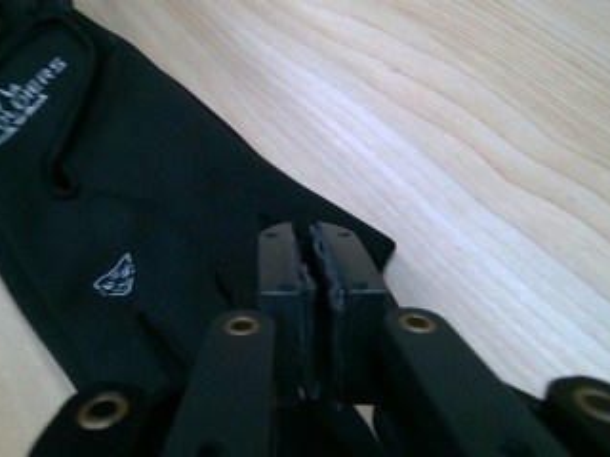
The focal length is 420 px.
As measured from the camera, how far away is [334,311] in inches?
3.10

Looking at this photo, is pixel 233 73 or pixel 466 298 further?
pixel 233 73

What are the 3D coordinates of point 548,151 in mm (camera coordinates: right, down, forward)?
(99, -32, 178)

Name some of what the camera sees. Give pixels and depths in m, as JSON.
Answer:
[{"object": "small logo", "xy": [113, 277], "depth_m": 0.160}]

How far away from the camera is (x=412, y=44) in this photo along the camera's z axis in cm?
20.0

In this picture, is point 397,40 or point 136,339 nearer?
point 136,339

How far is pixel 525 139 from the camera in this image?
0.592 ft

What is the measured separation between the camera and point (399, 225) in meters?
0.168

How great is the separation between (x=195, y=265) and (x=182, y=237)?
0.014 meters

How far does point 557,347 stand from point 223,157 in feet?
0.475

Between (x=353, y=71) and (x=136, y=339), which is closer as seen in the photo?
(x=136, y=339)

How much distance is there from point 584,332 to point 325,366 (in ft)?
0.381

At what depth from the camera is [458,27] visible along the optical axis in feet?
0.666

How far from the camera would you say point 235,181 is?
17.5 centimetres

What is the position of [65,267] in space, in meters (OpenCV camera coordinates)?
(-0.097, 0.016, 0.160)

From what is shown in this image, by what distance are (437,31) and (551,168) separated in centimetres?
8.3

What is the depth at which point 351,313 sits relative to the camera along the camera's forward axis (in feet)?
0.253

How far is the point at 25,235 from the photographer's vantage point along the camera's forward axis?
16.1cm
